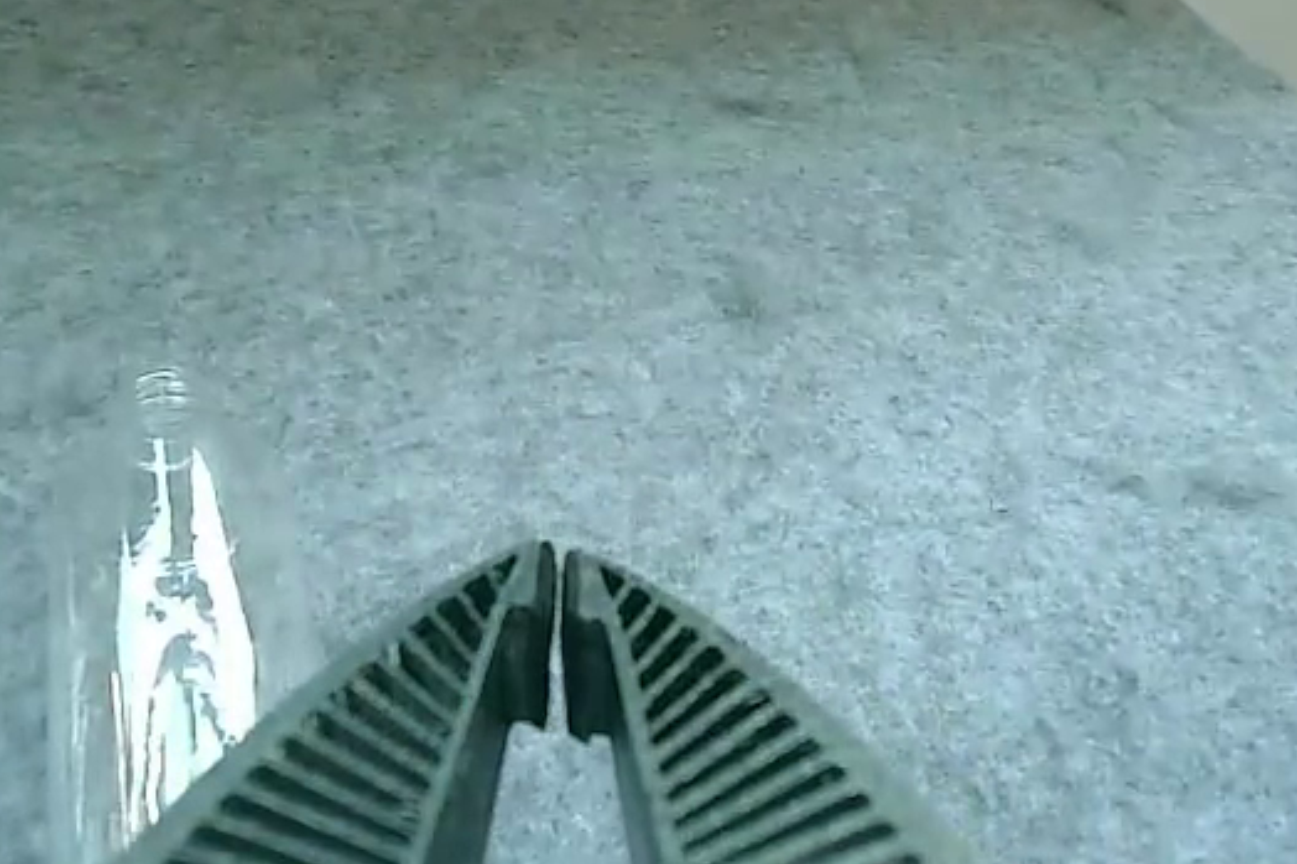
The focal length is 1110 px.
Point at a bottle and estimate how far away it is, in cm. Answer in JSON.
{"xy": [179, 610], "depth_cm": 21.5}
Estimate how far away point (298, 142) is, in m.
0.328
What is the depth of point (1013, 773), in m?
0.218
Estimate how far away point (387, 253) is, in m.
0.299
